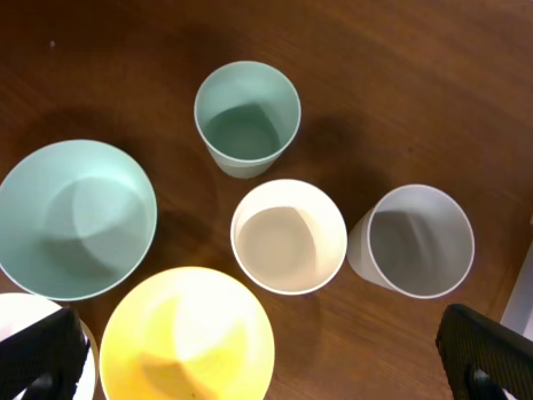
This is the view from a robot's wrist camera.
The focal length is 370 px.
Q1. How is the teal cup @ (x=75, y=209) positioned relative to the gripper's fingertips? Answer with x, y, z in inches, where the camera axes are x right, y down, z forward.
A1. (-6.4, -0.8, 8.8)

